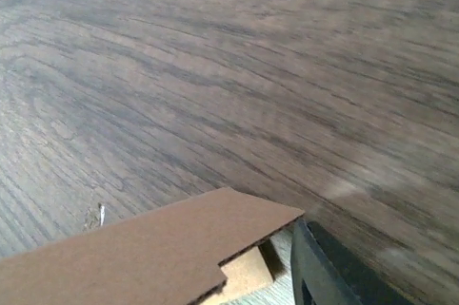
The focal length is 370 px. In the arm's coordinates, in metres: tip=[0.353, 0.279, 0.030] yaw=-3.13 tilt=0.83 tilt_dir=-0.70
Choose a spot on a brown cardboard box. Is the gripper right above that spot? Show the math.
Brown cardboard box: at (112, 280)
Spot straight below the gripper: (224, 243)
Error right in the picture ≈ 0.006 m (as if seen from straight overhead; perspective puts the point's pixel left of the landing spot)
Error up in the picture ≈ 0.003 m
Picture right, in the arm's axes = (cos(yaw), sin(yaw)) = (cos(-3.13), sin(-3.13)) = (-1.000, -0.012)
Picture up, in the arm's axes = (-sin(yaw), cos(yaw)) = (0.012, -1.000)
Move = error right × picture right + error up × picture up = 0.006 × (-1.000, -0.012) + 0.003 × (0.012, -1.000) = (-0.006, -0.003) m
New position = tip + move = (0.353, 0.279) + (-0.006, -0.003) = (0.347, 0.276) m
Distance to move = √((-0.006)² + (-0.003)²) = 0.007 m
Lined up (within 0.02 m)? 0.007 < 0.02, so yes
